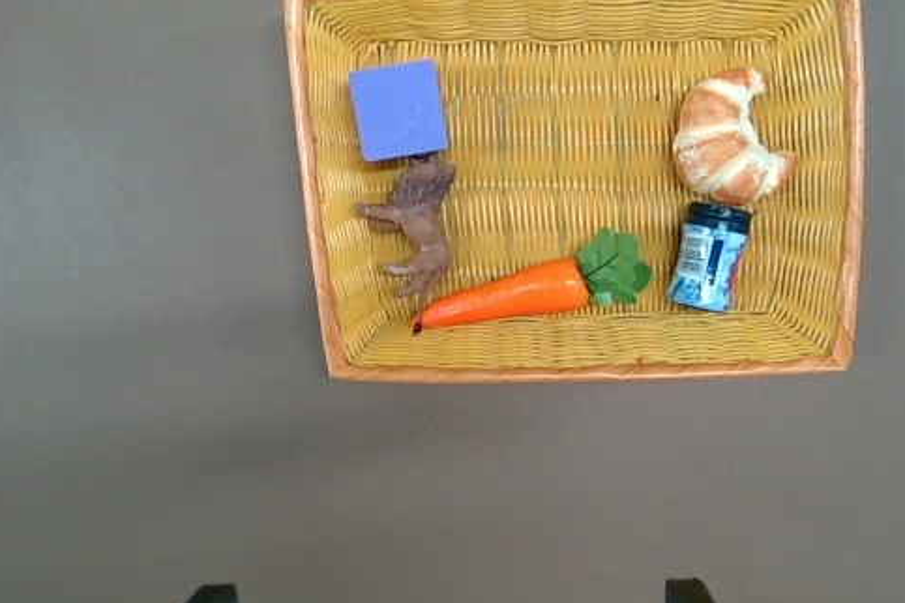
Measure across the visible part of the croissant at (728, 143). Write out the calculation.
Real size ≈ 9.4 cm
Edges: (702, 83), (754, 201)
Apparent size = √((754 - 702)² + (201 - 83)²) = 129 px
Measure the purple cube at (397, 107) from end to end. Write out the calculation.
Real size ≈ 6.1 cm
Edges: (390, 66), (407, 156)
Apparent size = √((407 - 390)² + (156 - 66)²) = 92 px
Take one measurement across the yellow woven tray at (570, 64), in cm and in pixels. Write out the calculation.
Real size ≈ 38.7 cm
Edges: (303, 181), (863, 165)
Apparent size = √((863 - 303)² + (181 - 165)²) = 560 px
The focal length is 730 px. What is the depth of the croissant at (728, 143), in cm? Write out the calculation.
Distance from the camera = focal length × real size / apparent size = 730 × 9.4 / 129 = 53.2 cm
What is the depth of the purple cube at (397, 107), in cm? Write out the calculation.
Distance from the camera = focal length × real size / apparent size = 730 × 6.1 / 92 = 48.4 cm
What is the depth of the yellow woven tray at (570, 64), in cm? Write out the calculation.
Distance from the camera = focal length × real size / apparent size = 730 × 38.7 / 560 = 50.4 cm
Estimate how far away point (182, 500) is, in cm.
60.7
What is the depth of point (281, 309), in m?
0.581
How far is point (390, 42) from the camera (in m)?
0.538
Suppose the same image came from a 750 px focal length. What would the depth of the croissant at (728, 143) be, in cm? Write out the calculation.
Distance from the camera = focal length × real size / apparent size = 750 × 9.4 / 129 = 54.7 cm
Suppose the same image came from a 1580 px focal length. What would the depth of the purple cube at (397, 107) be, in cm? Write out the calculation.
Distance from the camera = focal length × real size / apparent size = 1580 × 6.1 / 92 = 104.8 cm
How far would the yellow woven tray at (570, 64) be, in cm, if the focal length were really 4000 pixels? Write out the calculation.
Distance from the camera = focal length × real size / apparent size = 4000 × 38.7 / 560 = 276.4 cm
